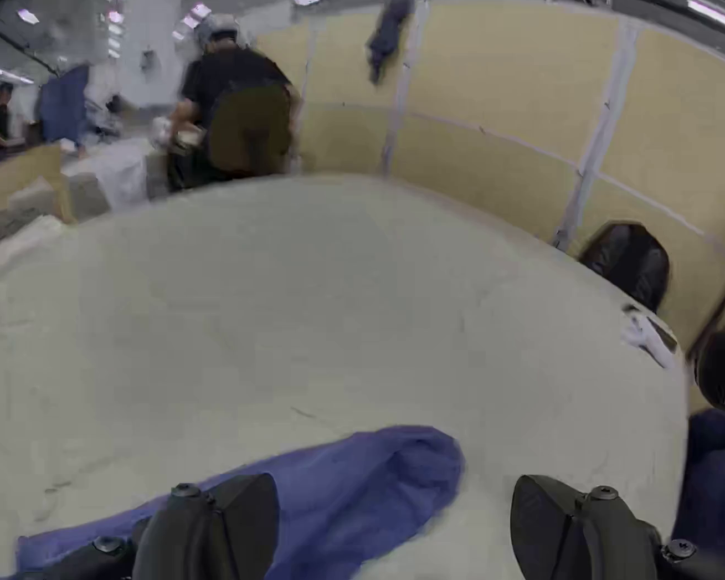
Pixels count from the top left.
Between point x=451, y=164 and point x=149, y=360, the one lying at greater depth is point x=451, y=164.
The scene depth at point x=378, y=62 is 1439 millimeters.
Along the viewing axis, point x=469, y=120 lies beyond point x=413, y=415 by 913 millimeters.
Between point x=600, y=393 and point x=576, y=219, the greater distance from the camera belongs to point x=576, y=219.
